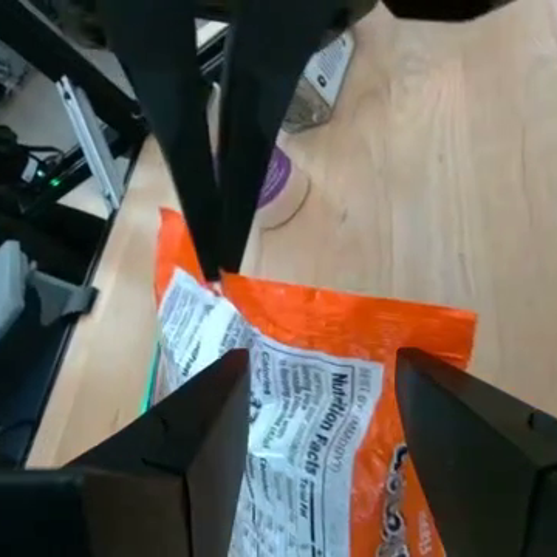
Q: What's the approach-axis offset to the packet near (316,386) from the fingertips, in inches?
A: 0.3 inches
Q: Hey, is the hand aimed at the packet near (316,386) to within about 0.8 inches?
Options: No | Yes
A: Yes
